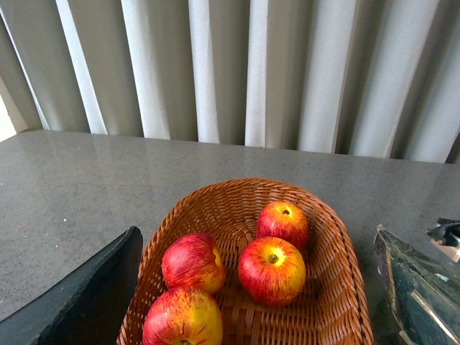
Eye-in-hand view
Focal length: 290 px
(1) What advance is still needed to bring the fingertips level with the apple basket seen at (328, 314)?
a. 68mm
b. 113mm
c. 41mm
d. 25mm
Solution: b
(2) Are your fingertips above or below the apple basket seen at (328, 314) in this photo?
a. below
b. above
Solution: b
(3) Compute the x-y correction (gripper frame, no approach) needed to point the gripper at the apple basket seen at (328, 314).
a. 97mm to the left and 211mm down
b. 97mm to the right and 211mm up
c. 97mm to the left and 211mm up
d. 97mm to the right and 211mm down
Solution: d
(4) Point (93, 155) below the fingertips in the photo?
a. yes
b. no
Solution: b
